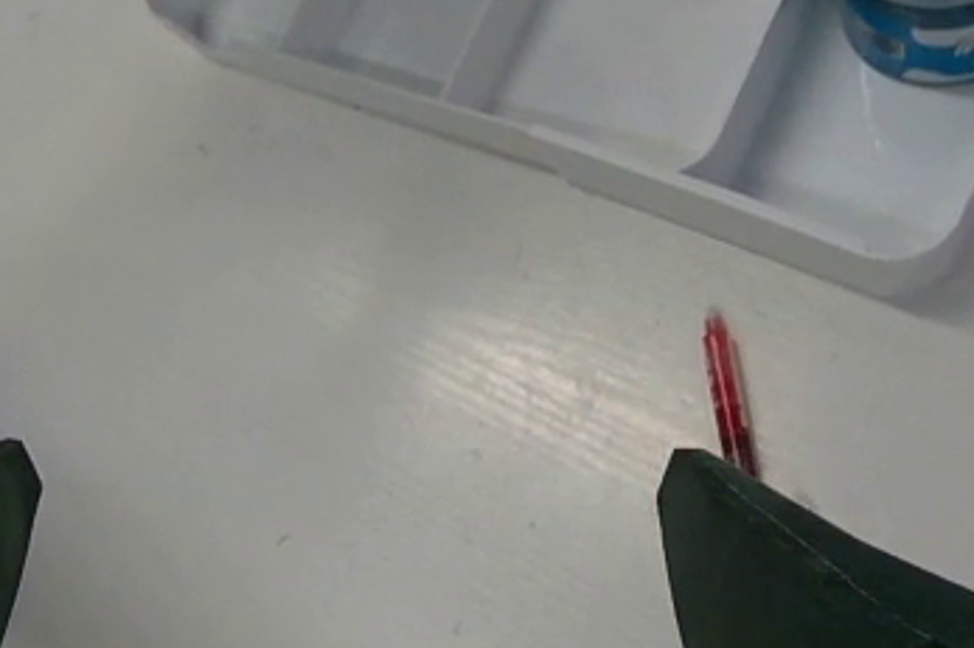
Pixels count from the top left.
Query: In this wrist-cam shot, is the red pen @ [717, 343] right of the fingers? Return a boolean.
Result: true
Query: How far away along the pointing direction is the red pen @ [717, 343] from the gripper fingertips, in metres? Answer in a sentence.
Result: Only counting the approach direction, the red pen @ [717, 343] is forward of the fingertip plane by 0.152 m.
